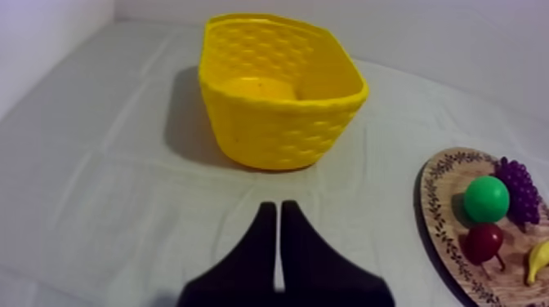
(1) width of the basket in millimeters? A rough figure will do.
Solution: 179
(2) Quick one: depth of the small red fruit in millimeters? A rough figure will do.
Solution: 303
